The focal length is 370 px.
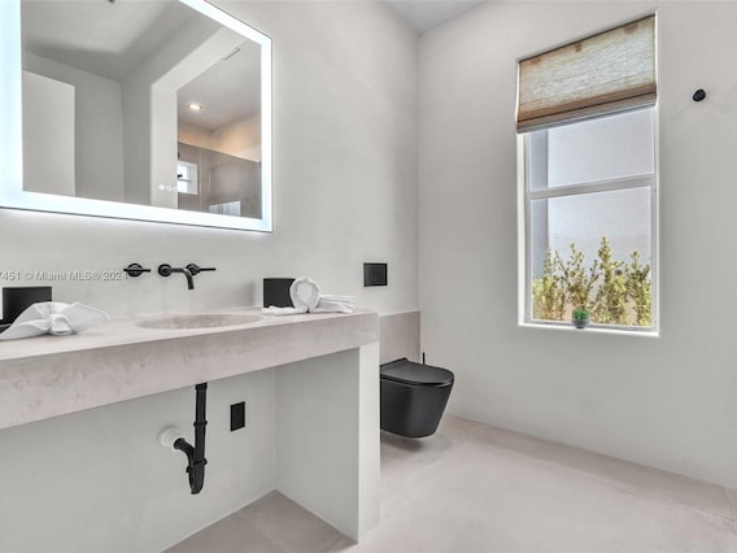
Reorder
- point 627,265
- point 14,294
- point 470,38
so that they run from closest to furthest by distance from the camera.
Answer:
point 14,294
point 627,265
point 470,38

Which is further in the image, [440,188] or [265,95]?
[440,188]

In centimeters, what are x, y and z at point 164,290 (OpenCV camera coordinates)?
(-76, 5, 140)

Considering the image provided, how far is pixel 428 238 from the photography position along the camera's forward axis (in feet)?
8.70

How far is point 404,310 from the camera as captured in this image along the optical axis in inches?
101

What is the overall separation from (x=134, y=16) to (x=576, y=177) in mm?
2262

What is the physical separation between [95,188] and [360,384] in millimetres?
1128

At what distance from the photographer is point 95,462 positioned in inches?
48.5

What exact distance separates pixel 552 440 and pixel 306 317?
175 cm

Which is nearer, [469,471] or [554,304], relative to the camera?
[469,471]

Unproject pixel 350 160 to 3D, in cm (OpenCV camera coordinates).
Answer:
(-10, -68, 217)

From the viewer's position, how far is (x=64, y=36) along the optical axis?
3.95 feet

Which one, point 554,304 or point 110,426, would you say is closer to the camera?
point 110,426

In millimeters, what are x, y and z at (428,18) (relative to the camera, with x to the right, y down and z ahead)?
(419, -1775, 2540)

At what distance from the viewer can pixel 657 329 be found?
188 cm

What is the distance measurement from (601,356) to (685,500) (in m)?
0.69

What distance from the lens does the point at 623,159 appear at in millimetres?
2012

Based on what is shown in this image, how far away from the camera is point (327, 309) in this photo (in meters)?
1.45

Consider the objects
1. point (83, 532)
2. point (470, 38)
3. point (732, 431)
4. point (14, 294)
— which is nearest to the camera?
point (14, 294)

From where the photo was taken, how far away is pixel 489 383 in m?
2.39

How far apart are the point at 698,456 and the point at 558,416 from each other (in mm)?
618

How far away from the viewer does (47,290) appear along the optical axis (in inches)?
42.2

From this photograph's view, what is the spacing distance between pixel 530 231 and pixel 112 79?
2.19m
